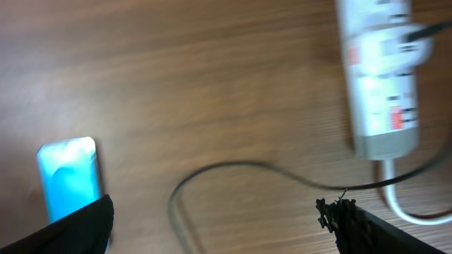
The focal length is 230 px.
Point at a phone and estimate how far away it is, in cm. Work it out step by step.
Position in the image: (66, 157)
Endpoints: (42, 184), (99, 173)
Apparent size = sqrt((99 - 42)^2 + (184 - 173)^2) = 58 px
Actual size: about 7.2 cm
Depth = focal length * actual size / apparent size = 230 * 7.2 / 58 = 28.6 cm
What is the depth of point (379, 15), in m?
0.26
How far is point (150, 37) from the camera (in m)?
0.28
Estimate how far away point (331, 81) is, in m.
0.29
